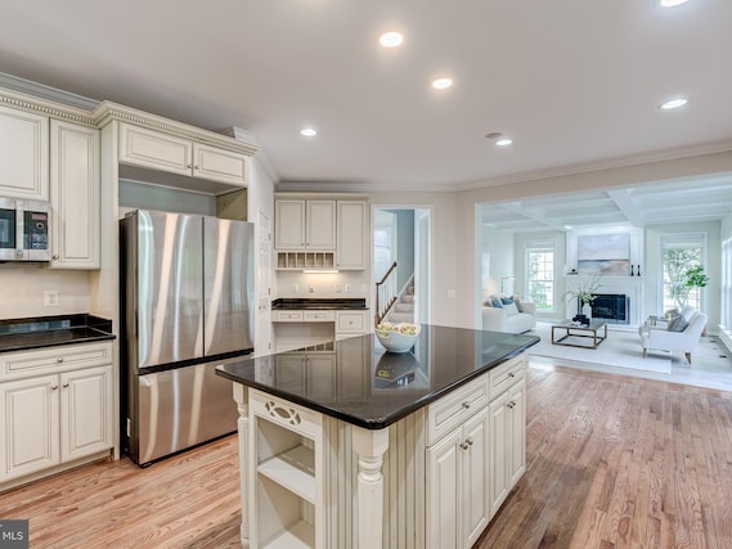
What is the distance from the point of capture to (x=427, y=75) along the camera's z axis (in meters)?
2.49

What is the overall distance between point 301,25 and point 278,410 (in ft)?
6.29

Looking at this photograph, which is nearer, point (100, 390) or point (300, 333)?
point (100, 390)

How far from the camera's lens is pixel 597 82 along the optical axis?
2.64 m

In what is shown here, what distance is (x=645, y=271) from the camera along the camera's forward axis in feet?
30.6

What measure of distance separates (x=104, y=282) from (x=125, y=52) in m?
1.54

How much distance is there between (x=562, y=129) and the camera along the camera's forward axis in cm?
352

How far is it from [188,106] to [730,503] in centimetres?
448

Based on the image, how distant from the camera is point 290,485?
1479mm

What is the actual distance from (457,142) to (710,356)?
5.81m

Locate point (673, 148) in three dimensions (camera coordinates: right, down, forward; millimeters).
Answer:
(3225, -1327, 4065)

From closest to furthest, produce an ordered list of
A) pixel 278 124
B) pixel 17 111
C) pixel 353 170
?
pixel 17 111 → pixel 278 124 → pixel 353 170

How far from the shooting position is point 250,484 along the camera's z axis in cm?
161

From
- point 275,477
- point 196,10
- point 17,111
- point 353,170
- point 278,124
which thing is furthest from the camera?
point 353,170

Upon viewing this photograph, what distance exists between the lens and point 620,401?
4046 mm

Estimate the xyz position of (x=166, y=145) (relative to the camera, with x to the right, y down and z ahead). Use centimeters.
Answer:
(-151, -97, 275)

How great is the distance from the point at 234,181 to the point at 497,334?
2.45 m

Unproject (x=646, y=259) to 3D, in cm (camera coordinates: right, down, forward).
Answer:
(677, -37, 932)

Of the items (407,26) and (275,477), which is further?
(407,26)

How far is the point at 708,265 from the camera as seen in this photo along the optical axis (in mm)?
8607

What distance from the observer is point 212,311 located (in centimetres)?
286

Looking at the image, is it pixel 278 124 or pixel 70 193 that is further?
pixel 278 124

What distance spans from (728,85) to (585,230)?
7963mm
